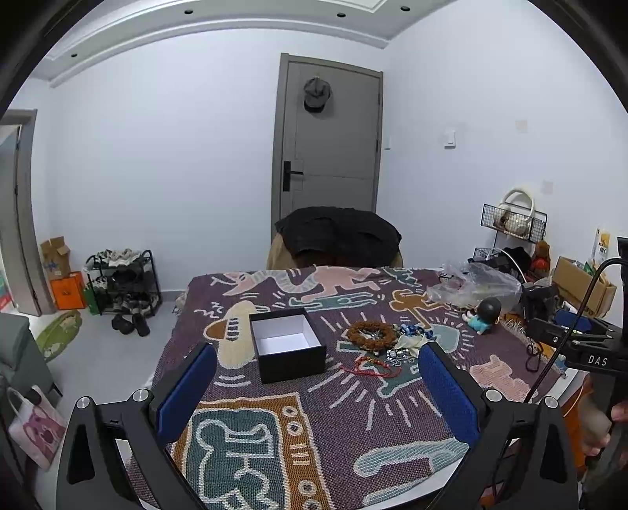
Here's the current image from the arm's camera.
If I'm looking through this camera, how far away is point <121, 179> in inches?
53.1 in
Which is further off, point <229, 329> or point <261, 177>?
point <261, 177>
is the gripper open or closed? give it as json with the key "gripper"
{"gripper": "open"}
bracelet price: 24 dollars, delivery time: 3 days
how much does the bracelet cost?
the bracelet costs 24 dollars.
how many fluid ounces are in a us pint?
there are 16 us fluid ounces in a us pint.
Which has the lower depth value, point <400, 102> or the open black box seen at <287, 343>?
the open black box seen at <287, 343>
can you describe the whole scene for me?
it's a white-walled room with a closed grey door that has a cap hanging on it, and a shoe rack stands off to the left. in the middle there's a table with an open box, some beaded loops and a clear plastic bag on it, and a dark jacket is draped over a chair behind it. a hand is holding some black equipment at the right edge.
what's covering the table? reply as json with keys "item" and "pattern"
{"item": "woven cloth", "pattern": "colourful cartoon-like shapes"}
